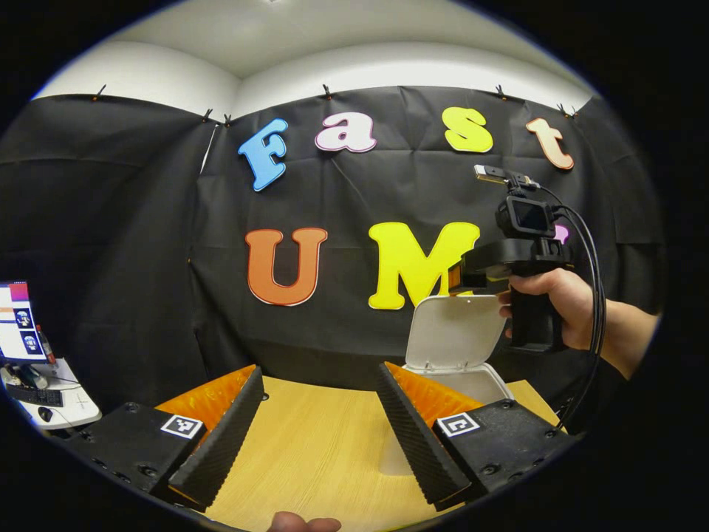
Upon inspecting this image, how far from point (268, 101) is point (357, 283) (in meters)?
0.999

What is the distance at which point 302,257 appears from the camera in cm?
73.6

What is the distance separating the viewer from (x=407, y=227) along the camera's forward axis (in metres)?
0.697

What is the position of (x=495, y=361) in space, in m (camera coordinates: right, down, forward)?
(0.481, 0.350, 0.623)

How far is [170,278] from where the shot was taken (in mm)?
667

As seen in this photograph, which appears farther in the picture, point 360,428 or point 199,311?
point 199,311

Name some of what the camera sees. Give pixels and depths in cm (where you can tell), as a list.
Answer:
- monitor (7,318)
- wooden table (312,442): 44.3 cm
- black cable (597,296)
- white side table (72,406)
- white bin (491,383)

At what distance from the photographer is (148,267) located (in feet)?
1.932

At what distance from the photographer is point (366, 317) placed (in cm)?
71.3

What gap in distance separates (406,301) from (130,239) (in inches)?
37.63

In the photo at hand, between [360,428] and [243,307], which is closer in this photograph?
[360,428]

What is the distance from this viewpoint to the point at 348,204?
71.7 centimetres

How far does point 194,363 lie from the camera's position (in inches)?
27.96

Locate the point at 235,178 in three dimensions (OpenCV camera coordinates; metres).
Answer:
(-0.431, -0.377, 0.746)

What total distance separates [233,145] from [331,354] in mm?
992

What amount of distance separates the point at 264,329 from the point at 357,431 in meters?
0.495

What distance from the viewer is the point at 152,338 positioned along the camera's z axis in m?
0.566
